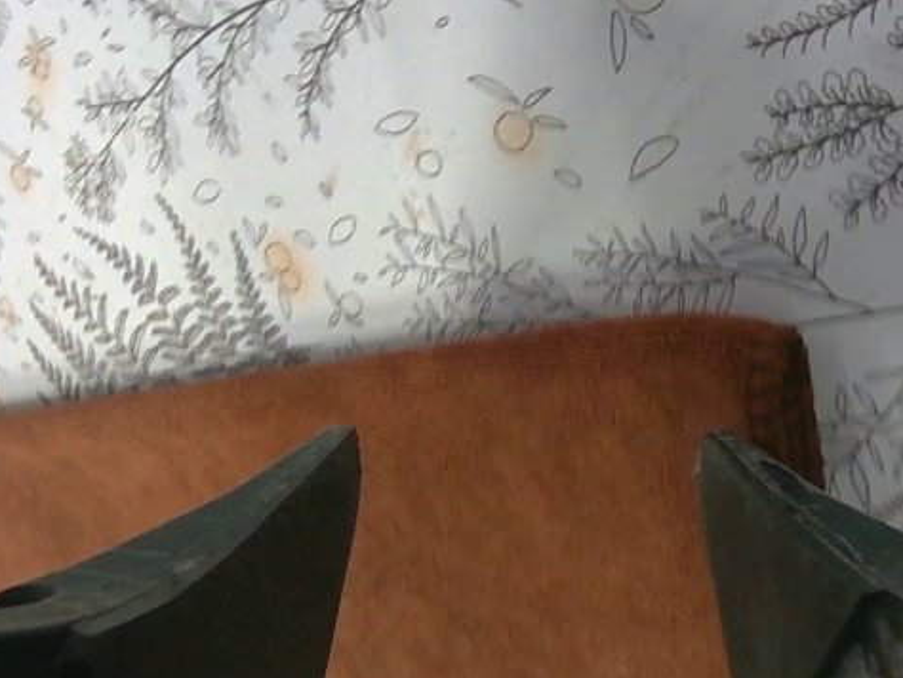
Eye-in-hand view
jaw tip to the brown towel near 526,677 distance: 0.100m
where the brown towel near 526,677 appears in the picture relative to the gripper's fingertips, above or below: below
